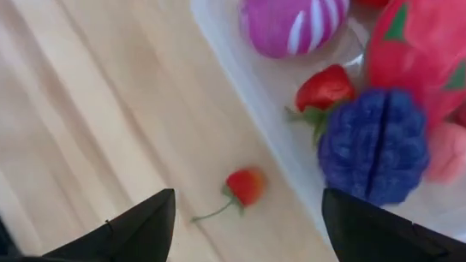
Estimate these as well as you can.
Prompt: Annotating this image, I draw a line starting at the small strawberry near (325, 90) and ending at the gripper. Does it head right or left?
Response: left

Prompt: Mirror this picture across its horizontal midline: is the small strawberry near (325, 90) now right or left of centre?
Response: right

